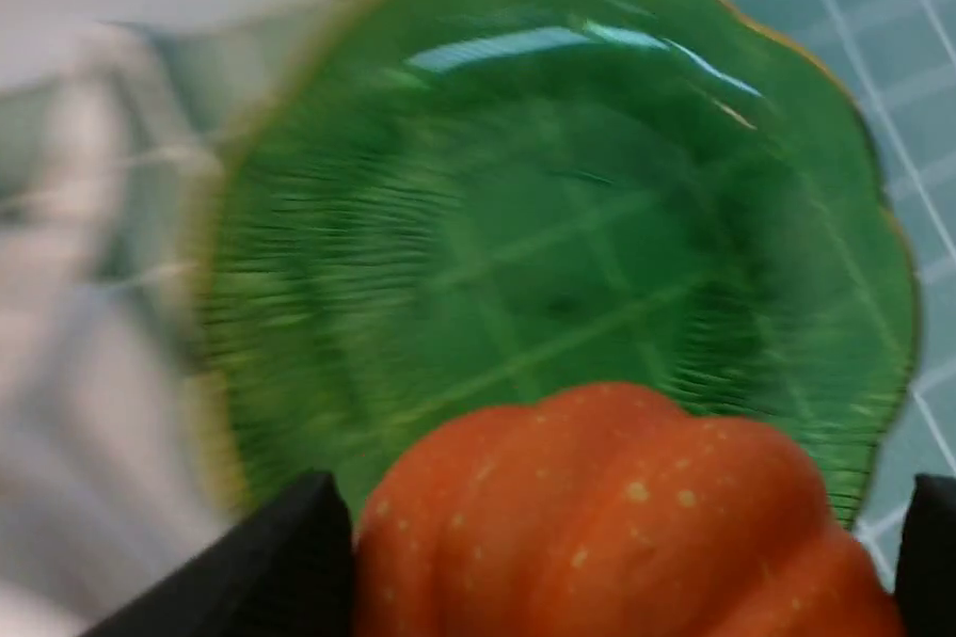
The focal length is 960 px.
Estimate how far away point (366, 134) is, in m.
0.338
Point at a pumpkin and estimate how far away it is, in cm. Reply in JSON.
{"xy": [601, 536], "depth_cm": 9.9}
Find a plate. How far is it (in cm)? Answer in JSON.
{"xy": [548, 196], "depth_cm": 35.7}
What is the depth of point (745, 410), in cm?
35.4
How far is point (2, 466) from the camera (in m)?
0.279
